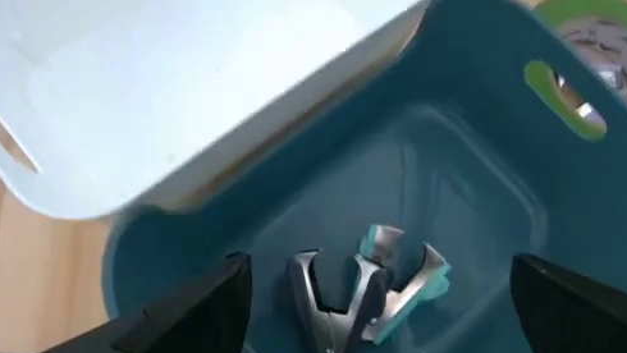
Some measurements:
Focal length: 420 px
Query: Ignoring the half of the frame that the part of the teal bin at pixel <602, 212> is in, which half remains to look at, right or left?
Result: Left
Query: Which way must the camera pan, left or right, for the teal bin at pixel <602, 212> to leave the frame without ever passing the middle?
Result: Left
